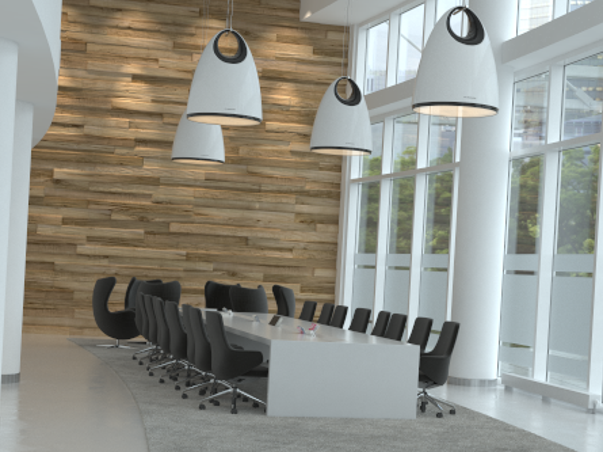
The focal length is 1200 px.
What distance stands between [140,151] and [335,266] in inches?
169

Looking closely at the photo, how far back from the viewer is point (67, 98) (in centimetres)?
2219

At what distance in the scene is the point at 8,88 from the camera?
959 centimetres

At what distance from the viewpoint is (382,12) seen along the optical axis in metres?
22.0

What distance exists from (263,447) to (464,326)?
23.1 feet

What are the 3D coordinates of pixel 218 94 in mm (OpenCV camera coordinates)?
(-924, -1466, 13570)

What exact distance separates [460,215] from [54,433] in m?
7.93

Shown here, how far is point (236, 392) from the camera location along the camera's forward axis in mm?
11713

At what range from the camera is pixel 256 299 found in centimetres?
1851

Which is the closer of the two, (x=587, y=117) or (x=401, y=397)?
(x=401, y=397)

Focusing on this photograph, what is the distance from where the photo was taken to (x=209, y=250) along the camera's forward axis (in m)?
22.7

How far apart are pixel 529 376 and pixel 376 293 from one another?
232 inches

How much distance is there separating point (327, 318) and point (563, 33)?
5133mm

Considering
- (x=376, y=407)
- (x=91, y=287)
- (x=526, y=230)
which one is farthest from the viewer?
(x=91, y=287)

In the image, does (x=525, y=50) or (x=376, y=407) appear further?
(x=525, y=50)

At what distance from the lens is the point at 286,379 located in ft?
37.5

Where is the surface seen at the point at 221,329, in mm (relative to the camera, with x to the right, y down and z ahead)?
(-763, 986, 11455)

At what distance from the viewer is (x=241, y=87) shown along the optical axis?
13646 mm

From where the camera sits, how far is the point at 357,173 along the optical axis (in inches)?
905

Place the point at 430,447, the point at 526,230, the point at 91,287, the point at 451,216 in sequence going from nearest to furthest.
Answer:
1. the point at 430,447
2. the point at 526,230
3. the point at 451,216
4. the point at 91,287

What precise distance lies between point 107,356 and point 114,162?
577cm

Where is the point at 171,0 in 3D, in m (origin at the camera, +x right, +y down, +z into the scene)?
(-2.42, -4.17, 22.65)

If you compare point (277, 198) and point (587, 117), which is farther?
point (277, 198)
